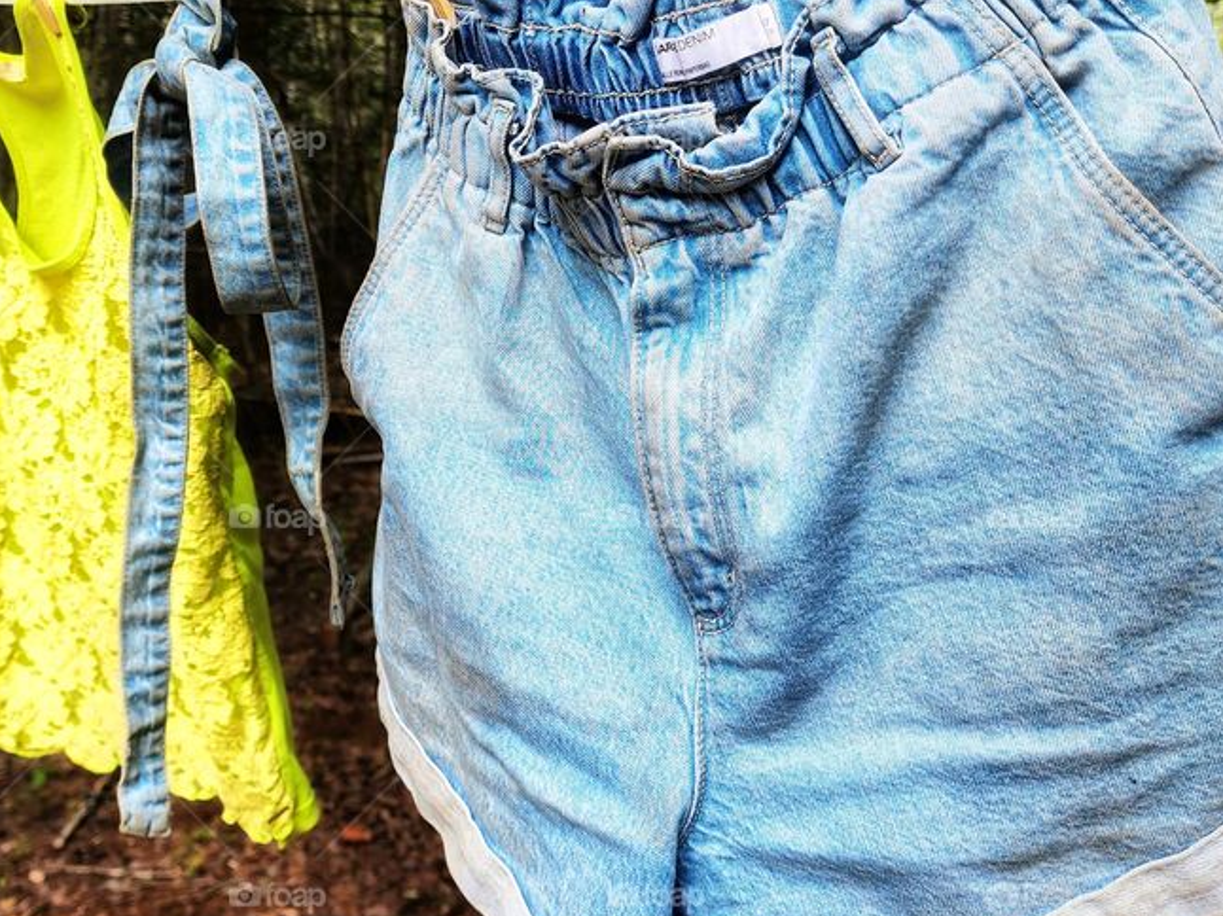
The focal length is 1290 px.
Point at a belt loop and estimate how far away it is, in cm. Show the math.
Pixel: (850, 101)
Edges: (815, 35), (885, 165)
Size in pixels = √((885 − 815)² + (165 − 35)²) = 148 px
True size ≈ 5.3 cm
Depth = focal length × true size / size in pixels = 1290 × 5.3 / 148 = 46.2 cm
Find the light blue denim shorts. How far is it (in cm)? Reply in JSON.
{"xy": [873, 460], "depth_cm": 46.5}
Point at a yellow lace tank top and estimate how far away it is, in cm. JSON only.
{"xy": [63, 443], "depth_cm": 73.3}
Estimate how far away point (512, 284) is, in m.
0.551
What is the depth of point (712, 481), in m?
0.481
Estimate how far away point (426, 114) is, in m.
0.589
